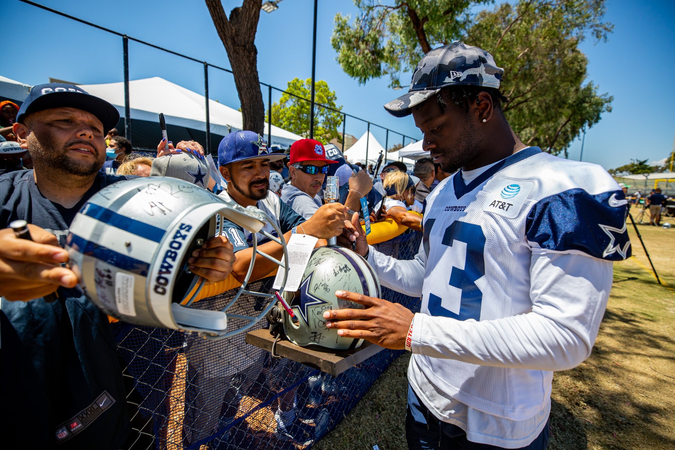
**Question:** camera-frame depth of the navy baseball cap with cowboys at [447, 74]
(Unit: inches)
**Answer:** 31.3 inches

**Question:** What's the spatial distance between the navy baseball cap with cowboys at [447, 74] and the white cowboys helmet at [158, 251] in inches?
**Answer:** 24.9 inches

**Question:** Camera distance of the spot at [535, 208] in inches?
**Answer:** 27.4 inches

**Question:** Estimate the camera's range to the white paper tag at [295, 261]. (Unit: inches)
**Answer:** 32.2 inches

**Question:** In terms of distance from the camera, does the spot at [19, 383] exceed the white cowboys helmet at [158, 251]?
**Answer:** yes

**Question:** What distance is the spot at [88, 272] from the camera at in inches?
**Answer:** 21.5 inches

